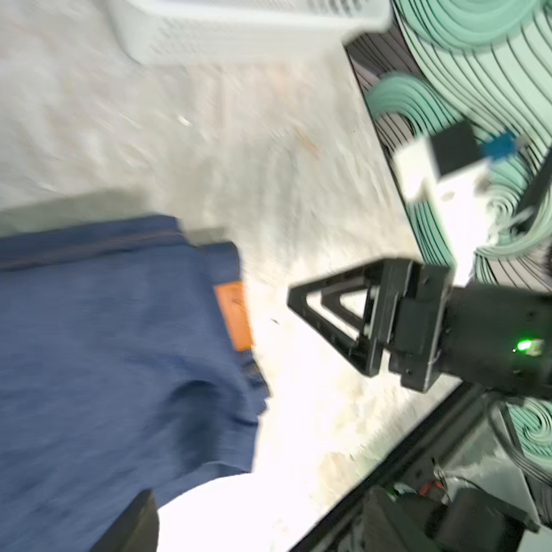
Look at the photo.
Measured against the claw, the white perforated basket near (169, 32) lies left.
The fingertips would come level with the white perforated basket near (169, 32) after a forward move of 31 centimetres.
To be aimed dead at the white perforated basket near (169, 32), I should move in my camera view up.
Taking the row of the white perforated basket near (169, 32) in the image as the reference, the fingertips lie below it.
